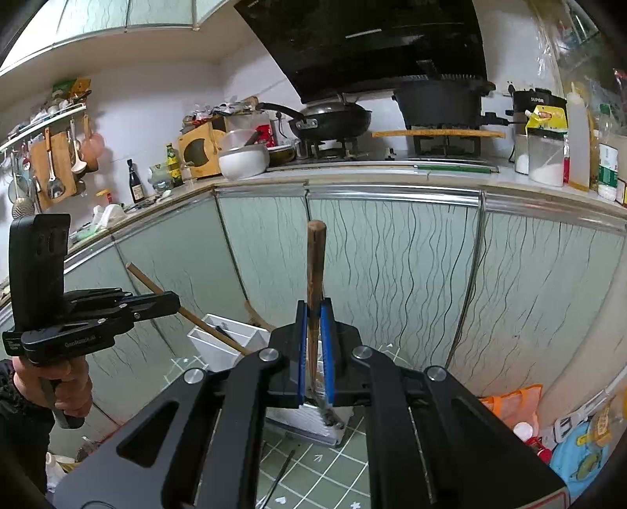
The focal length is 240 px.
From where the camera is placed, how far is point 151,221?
70.2 cm

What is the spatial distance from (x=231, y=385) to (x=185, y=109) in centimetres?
162.6

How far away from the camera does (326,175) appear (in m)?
0.60

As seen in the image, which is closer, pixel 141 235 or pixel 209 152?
pixel 141 235

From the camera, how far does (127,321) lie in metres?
0.14

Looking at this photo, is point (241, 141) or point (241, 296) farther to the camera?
point (241, 296)

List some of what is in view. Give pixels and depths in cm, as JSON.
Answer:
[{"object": "brown wooden handle", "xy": [315, 266], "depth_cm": 10.0}]

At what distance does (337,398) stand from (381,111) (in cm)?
113.6

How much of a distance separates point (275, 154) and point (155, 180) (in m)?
0.75

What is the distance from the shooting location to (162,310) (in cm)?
16.8

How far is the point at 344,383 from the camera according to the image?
7.0 cm

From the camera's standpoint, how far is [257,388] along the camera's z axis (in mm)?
63

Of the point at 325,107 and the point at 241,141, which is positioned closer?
the point at 325,107

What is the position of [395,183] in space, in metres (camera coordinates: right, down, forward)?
(0.188, -0.149, 0.495)

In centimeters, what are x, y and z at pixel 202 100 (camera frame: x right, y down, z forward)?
(-71.3, -98.5, 123.9)

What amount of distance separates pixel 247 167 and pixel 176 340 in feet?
2.40

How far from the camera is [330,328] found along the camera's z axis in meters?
0.10

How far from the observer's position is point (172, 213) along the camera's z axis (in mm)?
769
